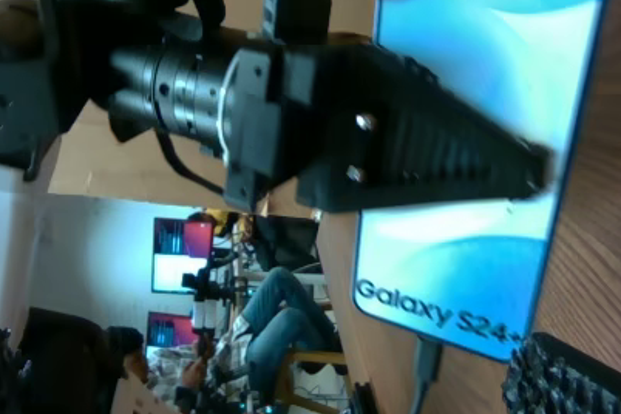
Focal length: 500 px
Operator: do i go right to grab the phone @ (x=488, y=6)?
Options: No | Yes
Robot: Yes
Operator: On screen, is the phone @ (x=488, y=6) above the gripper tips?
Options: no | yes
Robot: yes
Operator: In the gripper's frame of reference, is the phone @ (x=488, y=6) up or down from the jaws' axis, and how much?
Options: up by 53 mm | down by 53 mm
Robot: up by 53 mm
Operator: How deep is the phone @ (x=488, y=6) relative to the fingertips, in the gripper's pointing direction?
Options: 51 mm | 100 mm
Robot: 100 mm
